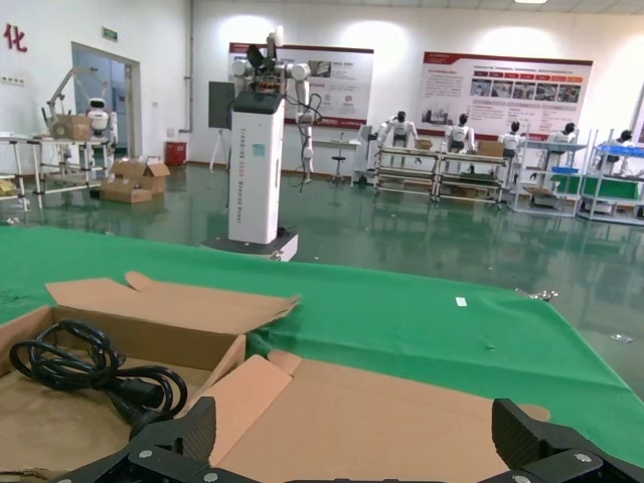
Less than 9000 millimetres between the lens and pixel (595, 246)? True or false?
true

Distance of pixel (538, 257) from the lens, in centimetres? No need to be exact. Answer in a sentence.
Pixel (538, 257) is at a depth of 380 centimetres.

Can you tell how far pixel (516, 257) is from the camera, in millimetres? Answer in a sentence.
The z-distance from the camera to pixel (516, 257) is 3762 millimetres.

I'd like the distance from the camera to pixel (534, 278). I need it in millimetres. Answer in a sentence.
The range from the camera to pixel (534, 278) is 3241 millimetres.

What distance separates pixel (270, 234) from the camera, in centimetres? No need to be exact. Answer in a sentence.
The camera sees pixel (270, 234) at a depth of 270 centimetres.

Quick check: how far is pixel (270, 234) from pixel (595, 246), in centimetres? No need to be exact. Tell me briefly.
Straight-line distance, pixel (270, 234) to pixel (595, 246): 375 centimetres.

